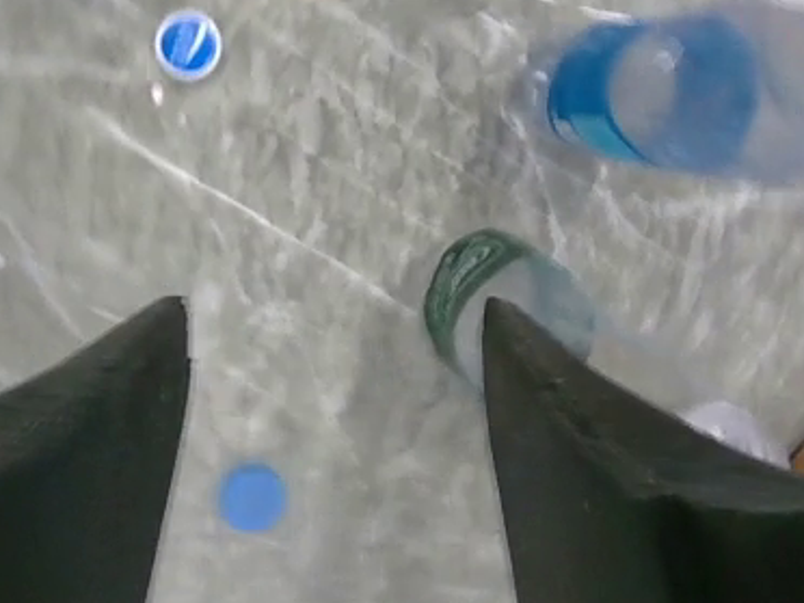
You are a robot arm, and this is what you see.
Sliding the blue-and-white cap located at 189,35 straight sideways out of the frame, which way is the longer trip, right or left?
right

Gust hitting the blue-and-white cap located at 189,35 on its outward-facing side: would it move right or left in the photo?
right

